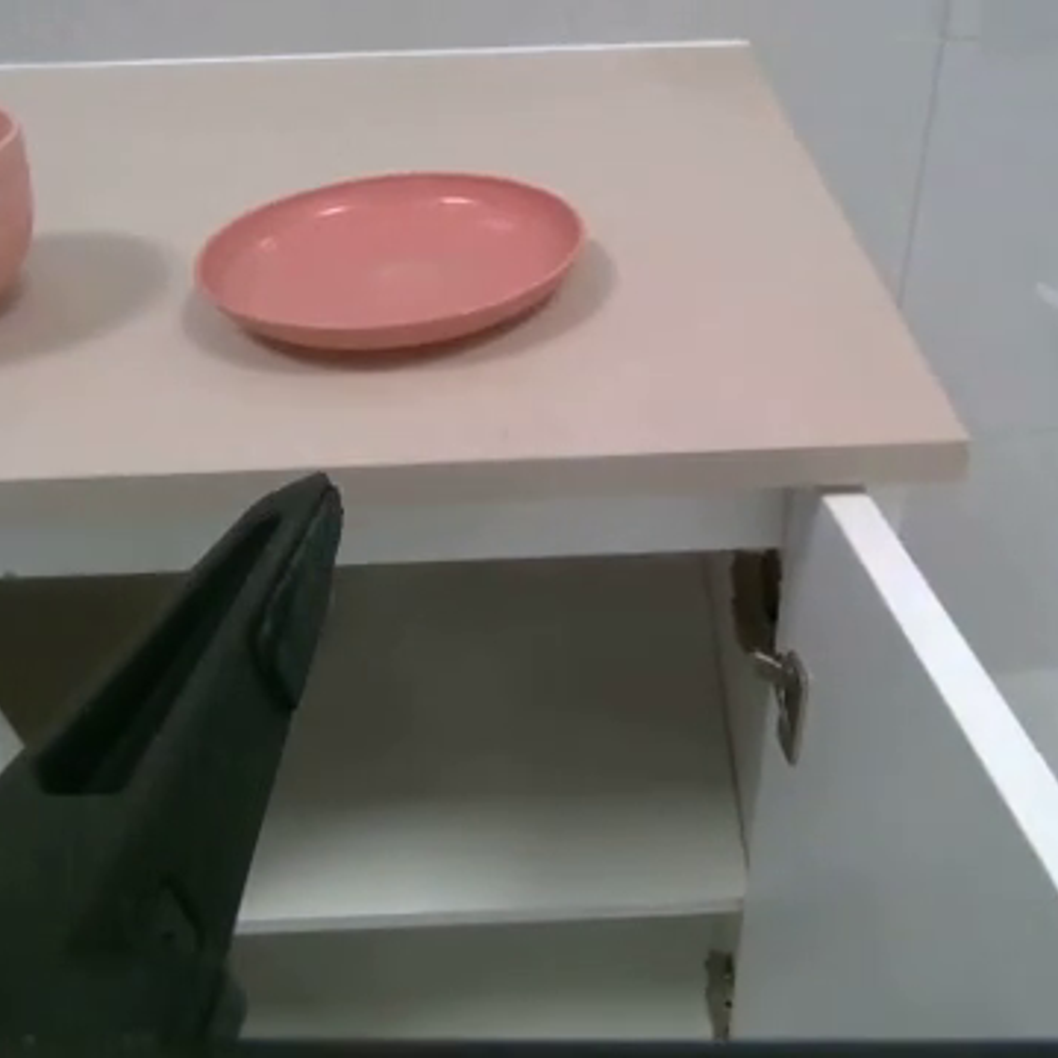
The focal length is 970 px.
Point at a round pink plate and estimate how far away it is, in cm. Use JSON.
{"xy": [386, 263], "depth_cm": 45.5}
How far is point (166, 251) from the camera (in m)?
0.472
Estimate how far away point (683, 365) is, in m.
0.372
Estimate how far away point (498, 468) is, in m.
0.327
